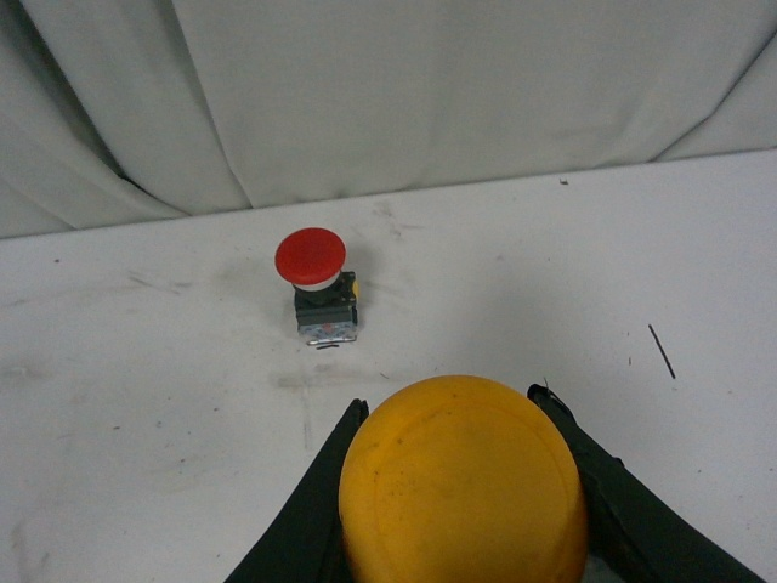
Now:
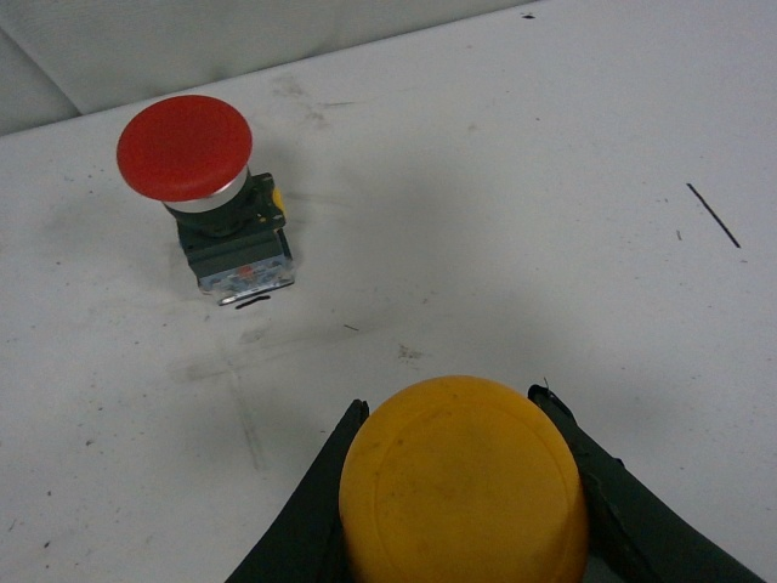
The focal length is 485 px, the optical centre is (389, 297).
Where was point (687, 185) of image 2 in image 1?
[648, 325]
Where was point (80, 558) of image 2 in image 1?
[198, 472]
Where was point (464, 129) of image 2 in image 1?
[494, 258]
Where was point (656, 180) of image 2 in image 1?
[625, 318]
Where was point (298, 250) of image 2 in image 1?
[362, 320]
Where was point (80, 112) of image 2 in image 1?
[252, 206]
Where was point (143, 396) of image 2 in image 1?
[251, 389]
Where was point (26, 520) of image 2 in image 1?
[174, 444]
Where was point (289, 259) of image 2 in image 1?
[355, 324]
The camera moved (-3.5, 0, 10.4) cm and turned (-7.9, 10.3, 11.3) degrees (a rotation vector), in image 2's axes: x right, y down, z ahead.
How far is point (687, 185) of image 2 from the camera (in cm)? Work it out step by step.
Same point in image 1: (648, 325)
Lens distortion: small
Without the rotation = (648, 325) rotated by (7.9, -10.3, -11.3) degrees = (541, 219)
Disparity in x = 541 - 687 = -146 px
Pixels from centre = 541 - 389 = 152 px
Depth = (focal length × move right - pixels from centre × move ahead) / disparity = (485 × (-3.5) - 152 × 10.4) / (-146) = (-1697.5 - 1580.8) / (-146) = -3278.3 / (-146) = 22.5 cm
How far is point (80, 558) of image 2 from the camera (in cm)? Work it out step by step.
Same point in image 1: (198, 472)
Lens distortion: small
Without the rotation = (198, 472) rotated by (7.9, -10.3, -11.3) degrees = (135, 455)
Disparity in y = 455 - 558 = -103 px
Pixels from centre = 455 - 297 = 158 px
Depth = (focal length × move down - pixels from centre × move ahead) / disparity = (485 × 0 - 158 × 10.4) / (-103) = (0 - 1643.2) / (-103) = -1643.2 / (-103) = 16.0 cm
